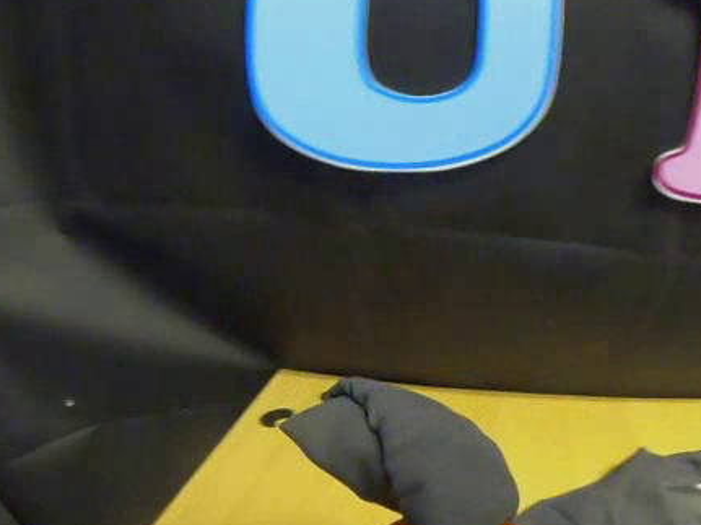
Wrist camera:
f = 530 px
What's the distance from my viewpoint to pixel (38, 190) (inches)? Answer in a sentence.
The distance between the lens and pixel (38, 190) is 22.7 inches.
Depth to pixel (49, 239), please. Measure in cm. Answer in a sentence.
Pixel (49, 239) is at a depth of 59.9 centimeters.
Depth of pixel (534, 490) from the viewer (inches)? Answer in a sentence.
The depth of pixel (534, 490) is 18.2 inches.
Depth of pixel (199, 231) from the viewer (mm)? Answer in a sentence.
The distance from the camera to pixel (199, 231) is 574 millimeters.
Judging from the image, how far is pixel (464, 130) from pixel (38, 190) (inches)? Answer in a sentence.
Going straight from pixel (464, 130) to pixel (38, 190) covers 20.5 inches.
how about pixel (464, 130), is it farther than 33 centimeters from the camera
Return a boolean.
true
